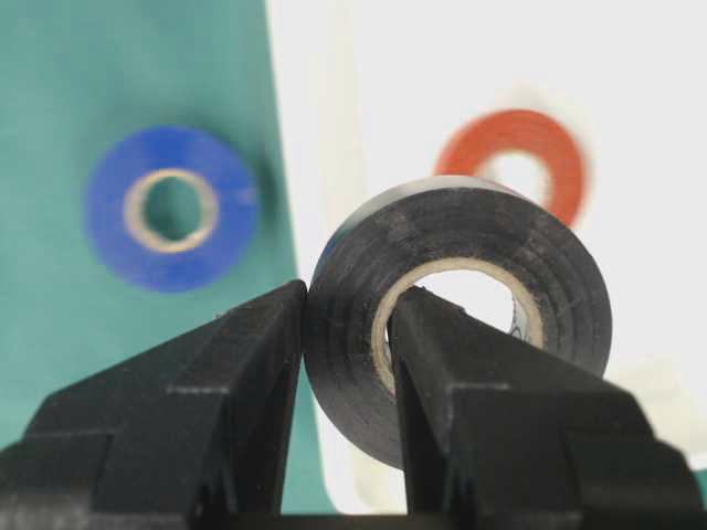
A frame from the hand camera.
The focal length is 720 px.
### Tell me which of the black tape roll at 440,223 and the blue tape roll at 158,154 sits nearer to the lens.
Of the black tape roll at 440,223 and the blue tape roll at 158,154, the lower depth value goes to the black tape roll.

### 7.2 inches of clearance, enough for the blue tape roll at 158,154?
Yes.

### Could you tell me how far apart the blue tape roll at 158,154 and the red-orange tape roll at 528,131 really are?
Measured point to point, the blue tape roll at 158,154 and the red-orange tape roll at 528,131 are 6.4 inches apart.

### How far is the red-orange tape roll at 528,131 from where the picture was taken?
From where the picture was taken, the red-orange tape roll at 528,131 is about 12.7 inches away.

